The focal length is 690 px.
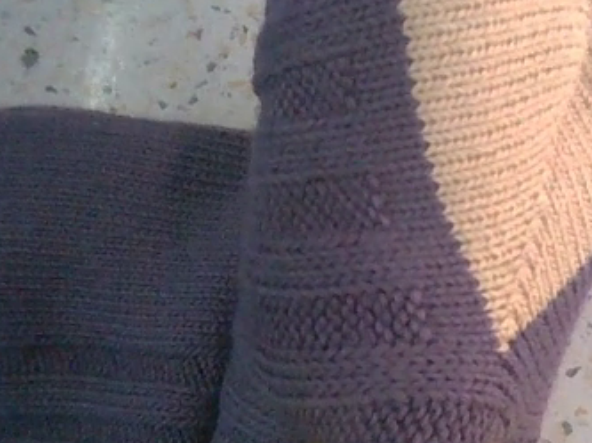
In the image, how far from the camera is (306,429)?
7.7cm

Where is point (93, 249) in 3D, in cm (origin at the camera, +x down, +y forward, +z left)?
(0.5, 12.1, 3.3)

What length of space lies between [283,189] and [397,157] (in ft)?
0.04

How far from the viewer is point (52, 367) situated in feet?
0.38

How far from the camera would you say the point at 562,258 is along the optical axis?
3.14 inches

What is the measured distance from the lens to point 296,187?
0.07 metres

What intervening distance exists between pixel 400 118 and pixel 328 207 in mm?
12

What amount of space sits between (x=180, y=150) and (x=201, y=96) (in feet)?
0.05

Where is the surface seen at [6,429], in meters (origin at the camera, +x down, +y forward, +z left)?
(0.033, 0.116, 0.046)

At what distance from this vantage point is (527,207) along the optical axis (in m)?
0.07

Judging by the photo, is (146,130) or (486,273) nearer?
(486,273)

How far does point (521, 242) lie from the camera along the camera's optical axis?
0.07m

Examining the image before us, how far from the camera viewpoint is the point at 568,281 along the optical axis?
0.08 meters

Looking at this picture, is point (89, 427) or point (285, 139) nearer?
point (285, 139)

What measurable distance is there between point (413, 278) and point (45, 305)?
0.07m

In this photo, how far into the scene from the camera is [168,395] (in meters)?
0.11

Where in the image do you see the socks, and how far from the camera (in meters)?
(397, 226), 0.072 meters
